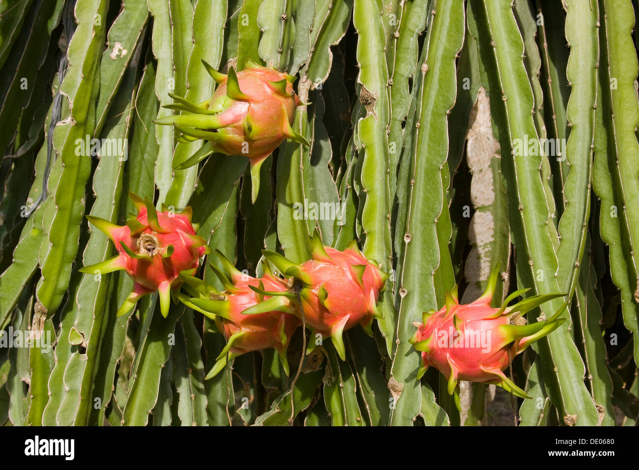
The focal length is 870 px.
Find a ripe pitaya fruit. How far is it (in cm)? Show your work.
Pixel: (479, 337)
Edge pixels: (422, 355), (563, 309)
Span in pixels = √((563 - 422)² + (355 - 309)²) = 148 px
Real span ≈ 14.5 cm
Distance from the camera = focal length × real span / span in pixels = 870 × 14.5 / 148 = 85.2 cm
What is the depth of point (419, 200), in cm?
94.6
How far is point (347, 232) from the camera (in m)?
0.96
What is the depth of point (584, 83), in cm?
99.1
